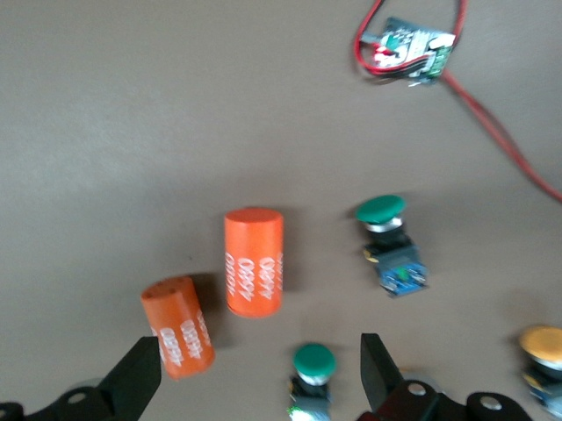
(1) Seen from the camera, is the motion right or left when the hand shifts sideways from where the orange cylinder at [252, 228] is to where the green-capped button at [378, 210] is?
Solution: right
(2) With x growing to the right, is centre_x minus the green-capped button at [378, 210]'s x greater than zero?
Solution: no
